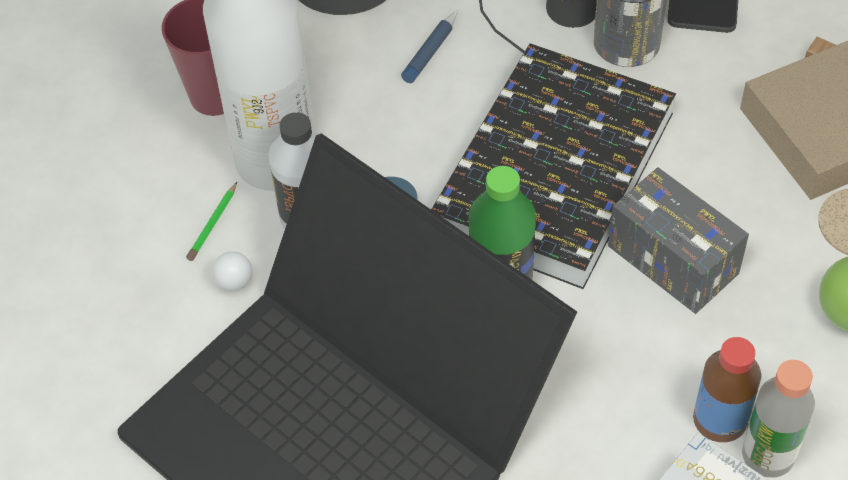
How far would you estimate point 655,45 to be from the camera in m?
1.711

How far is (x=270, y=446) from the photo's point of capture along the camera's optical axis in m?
1.462

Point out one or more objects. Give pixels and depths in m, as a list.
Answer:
- laptop (362, 350): 1.502 m
- box (677, 239): 1.510 m

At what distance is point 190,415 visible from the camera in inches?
58.44

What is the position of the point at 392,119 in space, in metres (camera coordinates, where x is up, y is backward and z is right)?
(0.129, -1.695, -0.034)

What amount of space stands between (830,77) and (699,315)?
1.011 feet

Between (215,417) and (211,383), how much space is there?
0.120 feet

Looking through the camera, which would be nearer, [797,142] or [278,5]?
[278,5]

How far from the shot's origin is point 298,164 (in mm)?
1520

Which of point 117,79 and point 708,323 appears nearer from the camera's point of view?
point 708,323

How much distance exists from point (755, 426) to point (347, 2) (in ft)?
2.226

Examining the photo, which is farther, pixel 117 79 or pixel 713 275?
pixel 117 79

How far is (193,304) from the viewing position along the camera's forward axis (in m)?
1.569

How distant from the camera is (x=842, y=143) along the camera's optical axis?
1602mm

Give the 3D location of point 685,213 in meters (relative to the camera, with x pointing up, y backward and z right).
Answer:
(0.026, -1.527, 0.253)

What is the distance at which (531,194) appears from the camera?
5.221 feet

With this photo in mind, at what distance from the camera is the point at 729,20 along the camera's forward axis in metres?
1.750

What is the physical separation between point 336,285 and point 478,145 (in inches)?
9.29
